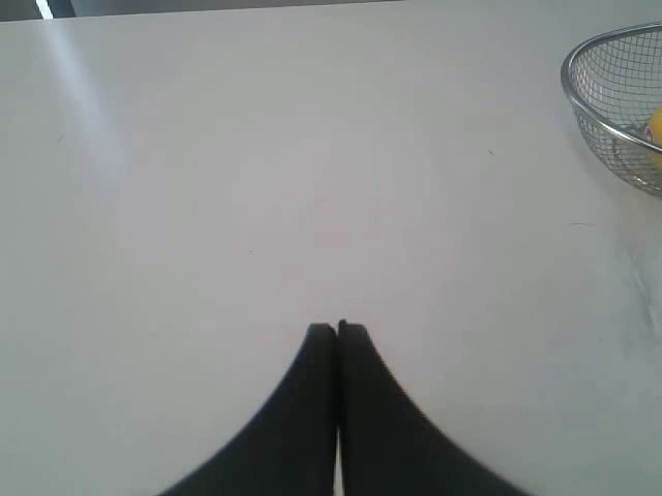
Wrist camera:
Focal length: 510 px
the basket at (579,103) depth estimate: 33.6 cm.
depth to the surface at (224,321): 30.9 cm.
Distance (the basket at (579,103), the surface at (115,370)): 33.0 cm.
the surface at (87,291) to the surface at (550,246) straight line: 30.4 cm.
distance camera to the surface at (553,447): 24.7 cm.
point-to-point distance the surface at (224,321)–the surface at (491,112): 29.8 cm.
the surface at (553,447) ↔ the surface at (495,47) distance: 42.4 cm.
